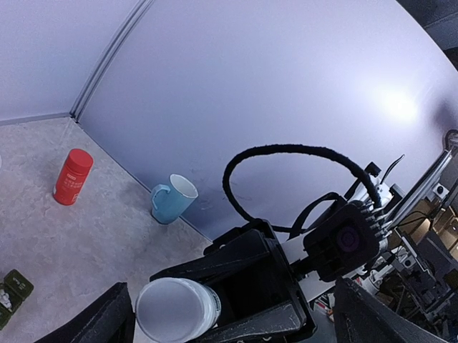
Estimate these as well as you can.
Prompt: How far would the fingers have to move in a straight line to touch the bottle in centimeters? Leave out the unit.
Response: 40.8

